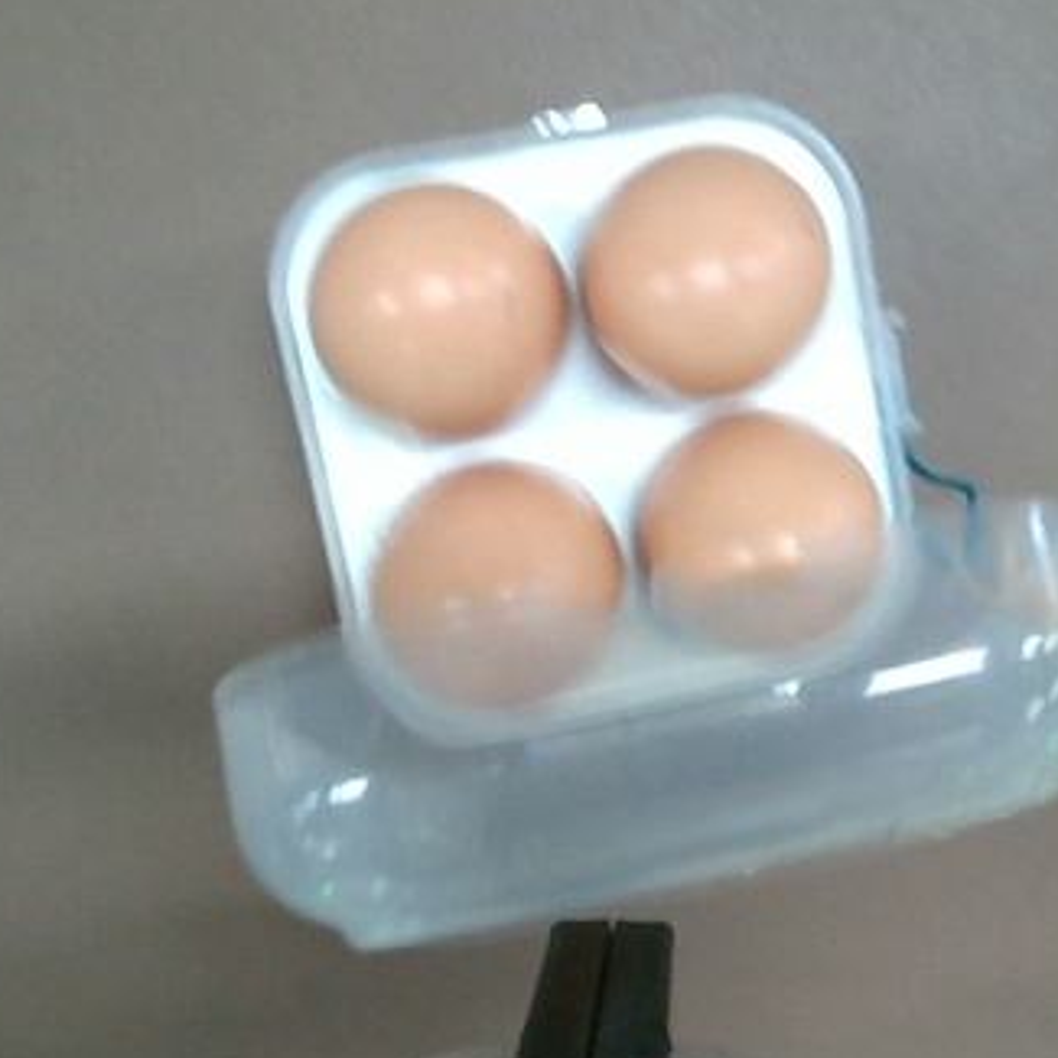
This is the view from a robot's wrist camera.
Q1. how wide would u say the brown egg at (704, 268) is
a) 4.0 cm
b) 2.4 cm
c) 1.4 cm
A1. a

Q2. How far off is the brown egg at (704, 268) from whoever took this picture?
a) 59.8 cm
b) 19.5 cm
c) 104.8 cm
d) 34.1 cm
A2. b

